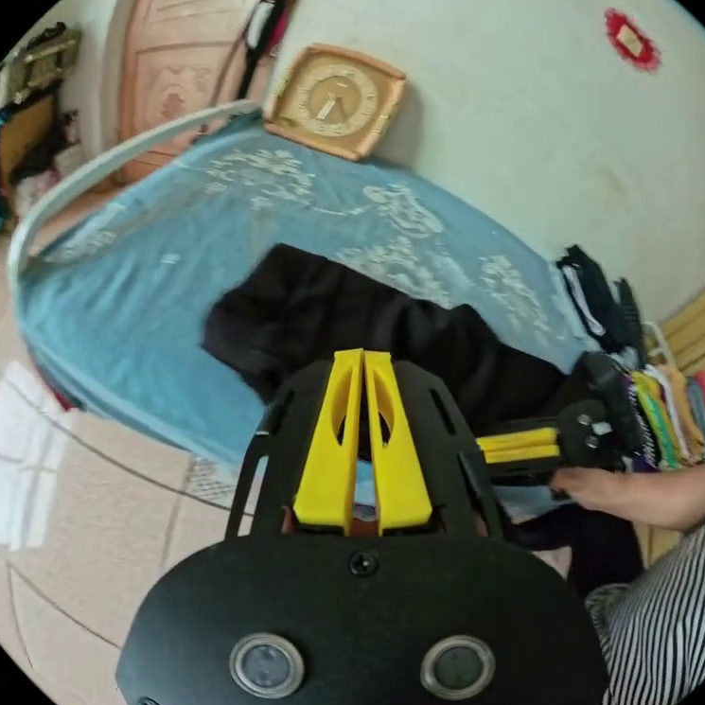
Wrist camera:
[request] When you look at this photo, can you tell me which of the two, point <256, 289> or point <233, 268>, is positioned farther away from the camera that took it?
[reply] point <233, 268>
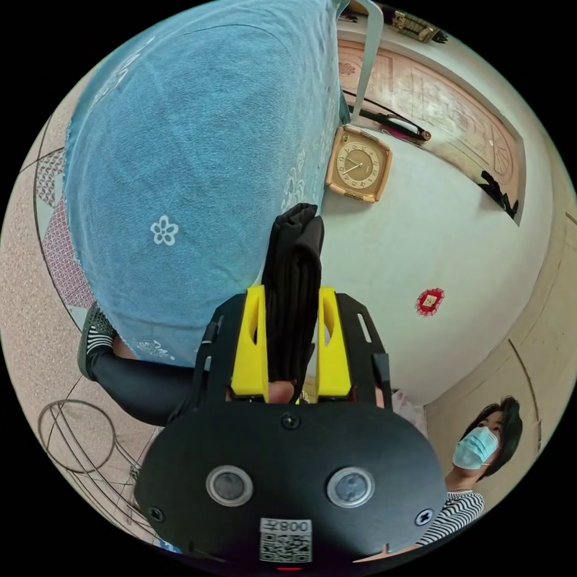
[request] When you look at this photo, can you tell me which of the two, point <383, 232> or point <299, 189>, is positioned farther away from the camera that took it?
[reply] point <383, 232>
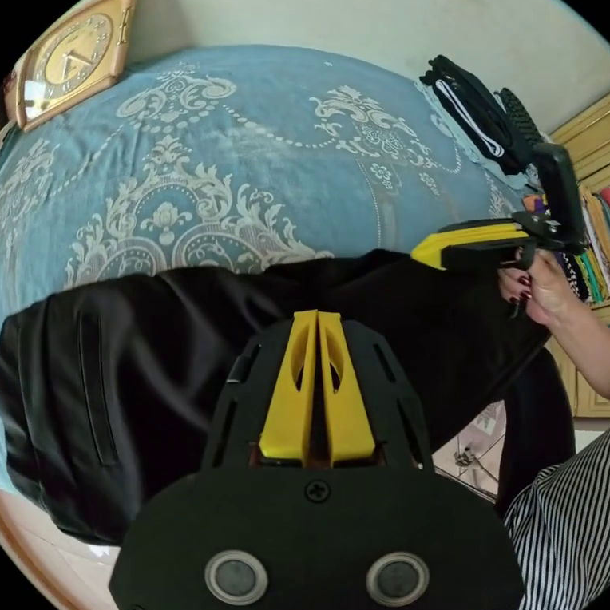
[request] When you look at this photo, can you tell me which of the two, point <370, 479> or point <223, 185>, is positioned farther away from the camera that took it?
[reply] point <223, 185>
